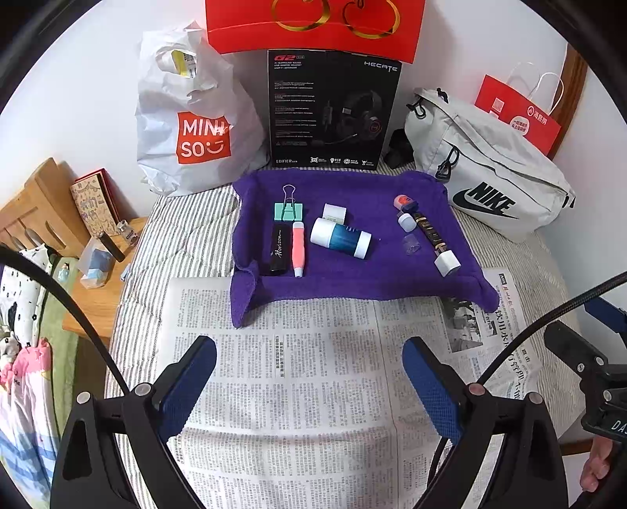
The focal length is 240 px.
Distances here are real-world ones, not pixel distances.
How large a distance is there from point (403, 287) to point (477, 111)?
14.11 inches

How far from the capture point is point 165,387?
0.221 feet

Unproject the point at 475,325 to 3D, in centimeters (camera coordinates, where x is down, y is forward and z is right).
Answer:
(7.6, 28.0, 23.8)

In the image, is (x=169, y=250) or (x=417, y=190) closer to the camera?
(x=169, y=250)

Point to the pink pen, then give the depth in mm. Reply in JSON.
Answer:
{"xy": [298, 249], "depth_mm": 314}

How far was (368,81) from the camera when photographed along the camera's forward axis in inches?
11.25

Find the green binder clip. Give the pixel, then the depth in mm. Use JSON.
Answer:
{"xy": [289, 210], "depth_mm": 347}

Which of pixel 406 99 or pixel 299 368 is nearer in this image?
pixel 299 368

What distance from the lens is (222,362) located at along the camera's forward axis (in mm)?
247

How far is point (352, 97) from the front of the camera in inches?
12.34

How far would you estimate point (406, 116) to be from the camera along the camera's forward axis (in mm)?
424

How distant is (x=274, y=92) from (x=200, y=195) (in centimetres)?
22.4

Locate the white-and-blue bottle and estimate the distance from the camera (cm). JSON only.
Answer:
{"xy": [340, 238], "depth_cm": 30.2}

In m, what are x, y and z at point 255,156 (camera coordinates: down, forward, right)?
(-0.212, 0.399, -0.099)

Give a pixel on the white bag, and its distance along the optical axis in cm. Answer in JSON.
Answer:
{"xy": [188, 118], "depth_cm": 26.5}

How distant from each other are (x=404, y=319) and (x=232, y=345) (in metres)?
0.21

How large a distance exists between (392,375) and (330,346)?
0.08 meters

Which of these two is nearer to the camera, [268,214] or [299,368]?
[299,368]

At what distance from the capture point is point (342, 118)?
13.74 inches

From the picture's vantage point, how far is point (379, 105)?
325 mm

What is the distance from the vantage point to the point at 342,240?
0.30 meters
